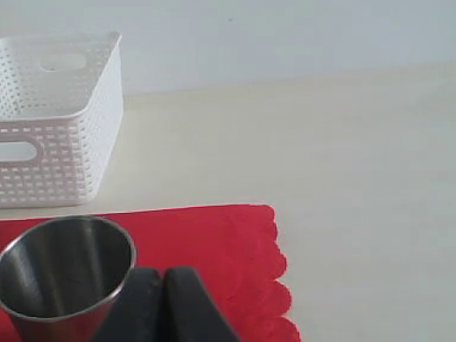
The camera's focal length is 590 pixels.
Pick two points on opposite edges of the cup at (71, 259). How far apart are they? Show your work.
True size ~ 7.7 cm
Edges: (18, 333), (102, 218)
Size in the image = sqrt((102 - 18)**2 + (333 - 218)**2) = 142 px
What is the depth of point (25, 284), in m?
0.34
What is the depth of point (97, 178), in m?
0.52
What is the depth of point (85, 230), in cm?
34.4
